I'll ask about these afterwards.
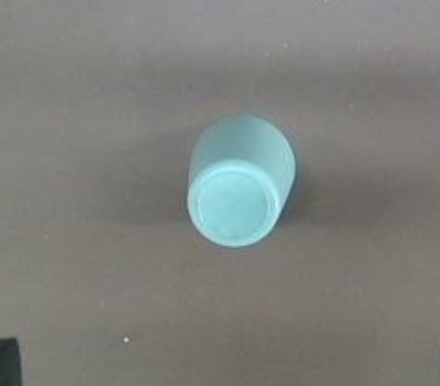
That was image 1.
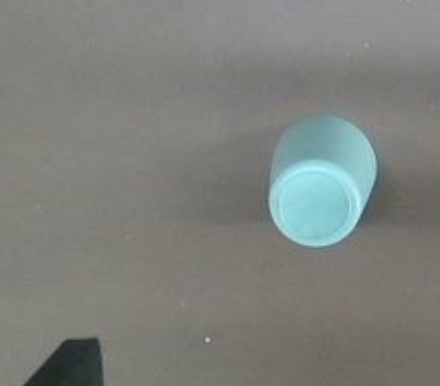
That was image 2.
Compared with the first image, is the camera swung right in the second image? No.
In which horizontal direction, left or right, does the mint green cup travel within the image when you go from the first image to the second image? Right.
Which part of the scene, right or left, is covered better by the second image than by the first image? Left.
